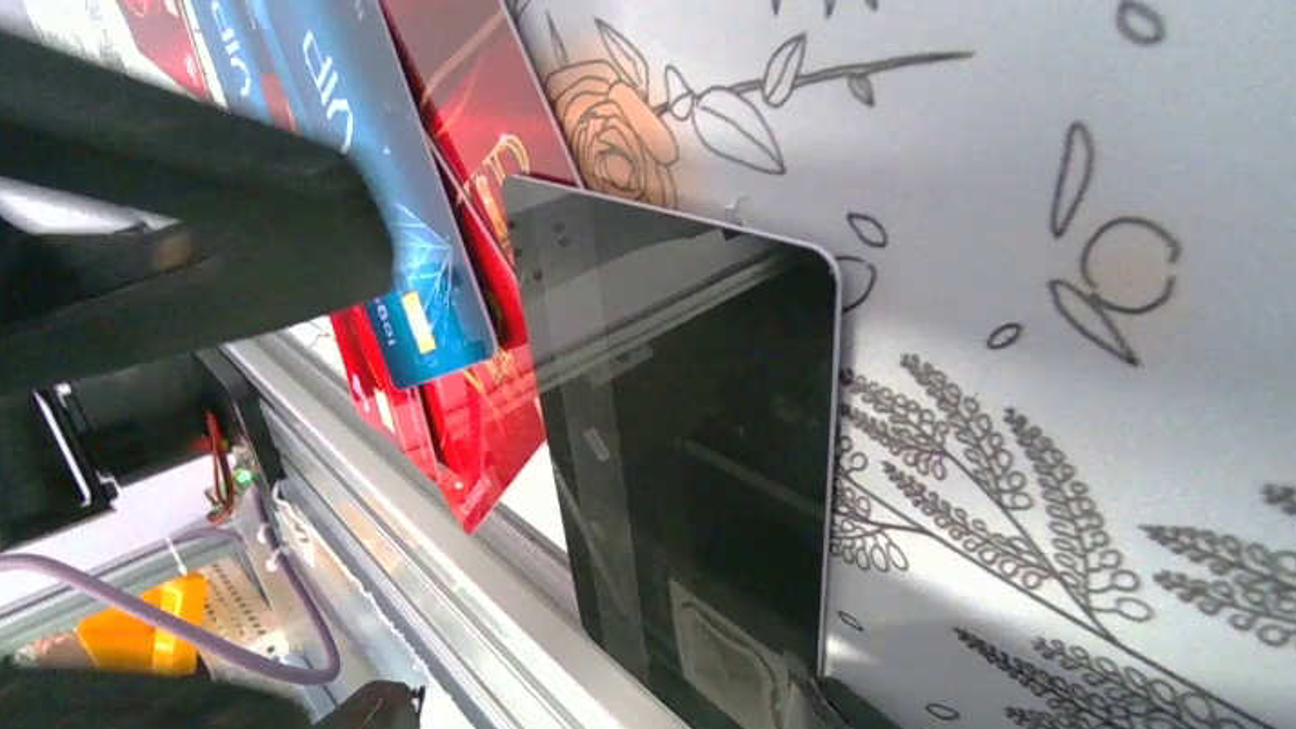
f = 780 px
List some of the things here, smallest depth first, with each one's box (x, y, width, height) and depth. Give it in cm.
red box: [382, 0, 196, 531], 10.2 cm
red box: [331, 307, 107, 173], 18.0 cm

